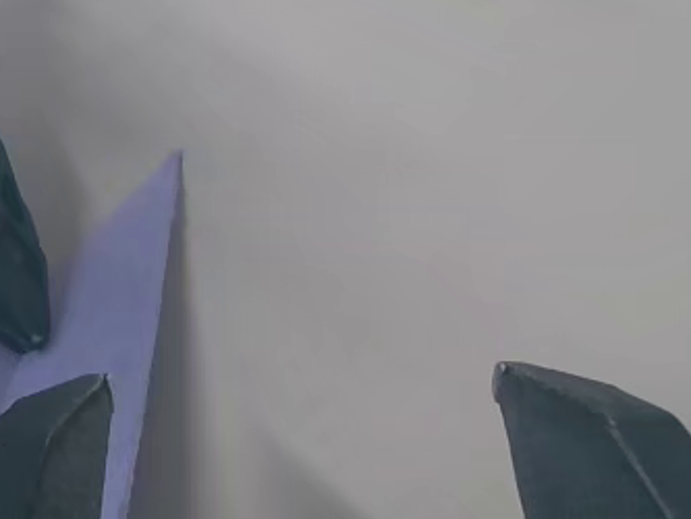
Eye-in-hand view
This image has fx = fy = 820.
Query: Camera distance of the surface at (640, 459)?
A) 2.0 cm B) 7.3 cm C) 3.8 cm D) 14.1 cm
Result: B)
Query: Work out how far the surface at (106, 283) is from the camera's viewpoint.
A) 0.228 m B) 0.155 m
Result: B)
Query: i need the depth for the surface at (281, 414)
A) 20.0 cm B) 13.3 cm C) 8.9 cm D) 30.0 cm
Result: B)
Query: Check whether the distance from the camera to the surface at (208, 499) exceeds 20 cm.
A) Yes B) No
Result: B)
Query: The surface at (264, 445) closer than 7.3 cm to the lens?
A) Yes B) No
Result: B)
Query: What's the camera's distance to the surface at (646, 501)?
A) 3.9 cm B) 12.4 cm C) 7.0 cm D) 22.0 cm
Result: C)
